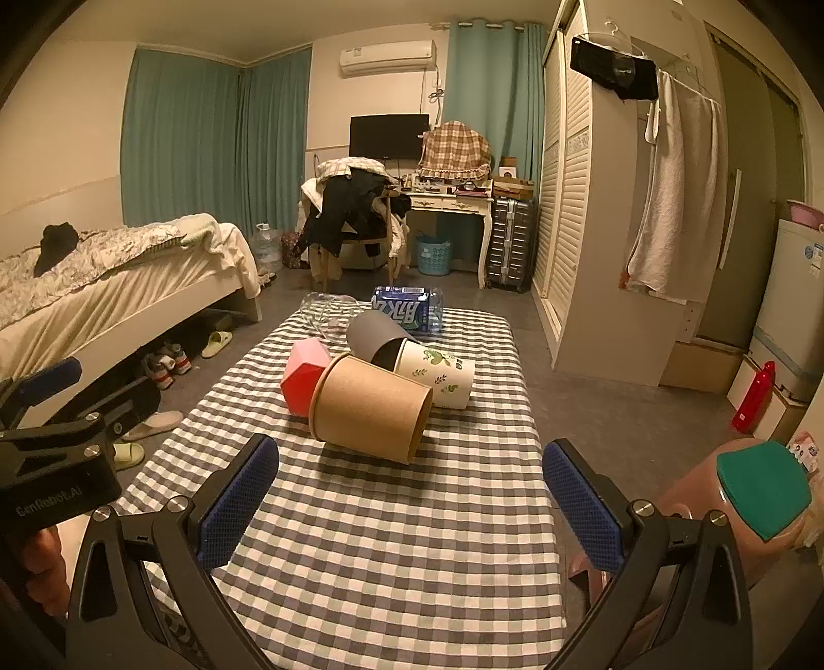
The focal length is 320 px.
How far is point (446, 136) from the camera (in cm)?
225.6
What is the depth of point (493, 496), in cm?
24.7
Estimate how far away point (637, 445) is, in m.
0.939
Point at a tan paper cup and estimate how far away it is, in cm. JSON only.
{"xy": [364, 408], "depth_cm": 25.0}
